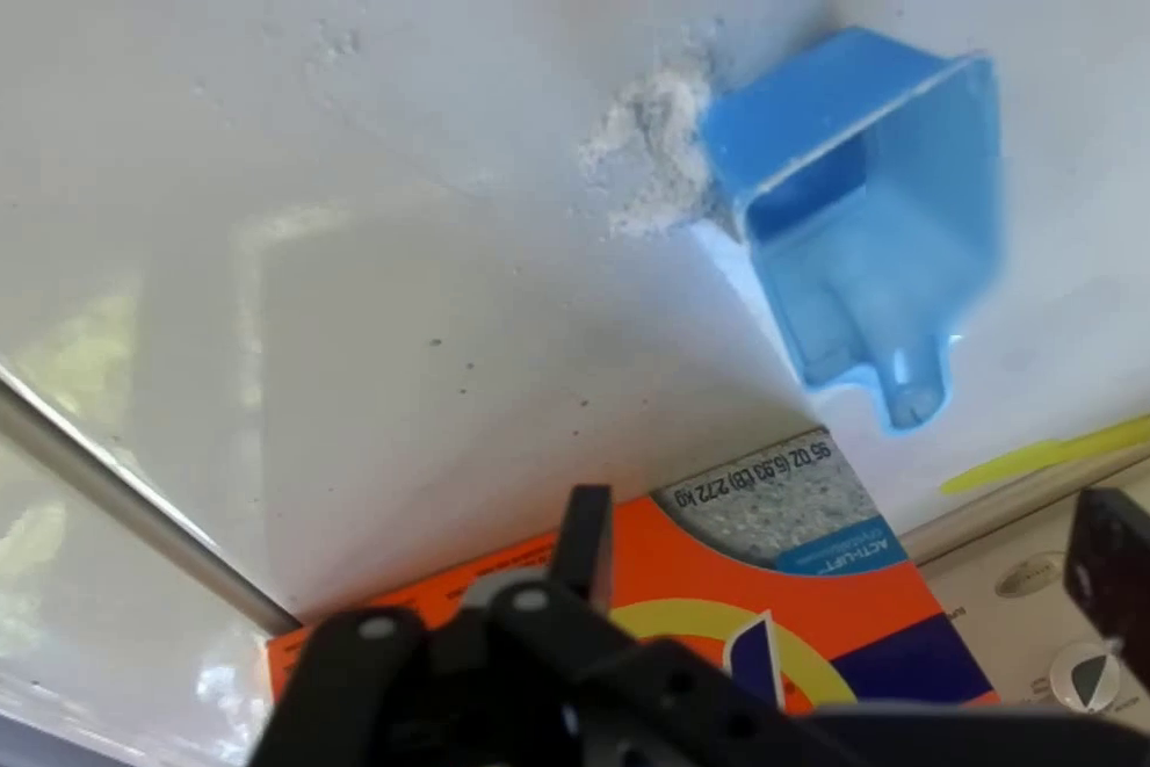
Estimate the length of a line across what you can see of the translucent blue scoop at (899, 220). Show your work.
Actual span: about 6.6 cm
Endpoints: (760, 279), (998, 179)
Span in pixels = sqrt((998 - 760)^2 + (279 - 179)^2) = 258 px
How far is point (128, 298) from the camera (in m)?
0.19
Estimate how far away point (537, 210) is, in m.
0.21
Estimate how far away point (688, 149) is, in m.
0.21
